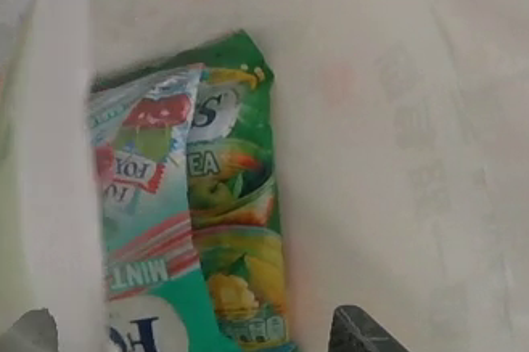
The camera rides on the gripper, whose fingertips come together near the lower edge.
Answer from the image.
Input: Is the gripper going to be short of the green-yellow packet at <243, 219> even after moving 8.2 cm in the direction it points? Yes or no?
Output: Yes.
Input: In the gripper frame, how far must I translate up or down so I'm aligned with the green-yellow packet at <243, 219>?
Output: Down: 10.6 cm.
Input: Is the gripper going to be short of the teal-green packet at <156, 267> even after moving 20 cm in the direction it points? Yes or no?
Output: No.
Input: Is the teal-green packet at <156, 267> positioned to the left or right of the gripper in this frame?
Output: left
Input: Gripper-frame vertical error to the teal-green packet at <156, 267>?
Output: Down: 11.0 cm.
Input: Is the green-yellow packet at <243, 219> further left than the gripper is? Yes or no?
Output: No.
